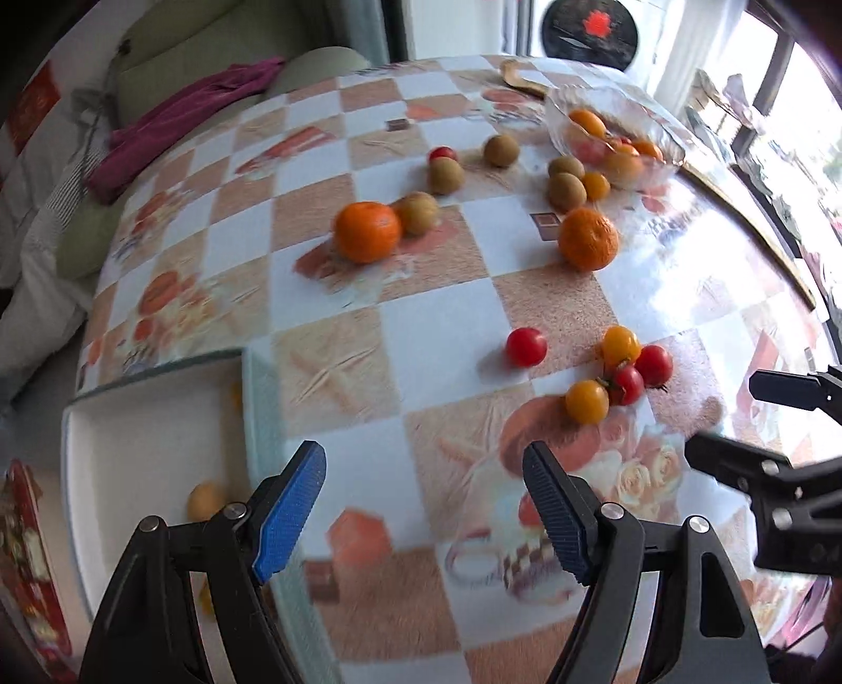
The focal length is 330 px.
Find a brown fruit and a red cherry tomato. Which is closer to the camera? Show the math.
Brown fruit: at (501, 150), depth ≈ 19.5 cm
Red cherry tomato: at (524, 345), depth ≈ 14.5 cm
Comparison: 14.5 < 19.5
Closer to the camera: red cherry tomato
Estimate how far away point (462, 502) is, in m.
0.138
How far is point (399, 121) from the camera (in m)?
0.245
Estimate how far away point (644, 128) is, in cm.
19.4
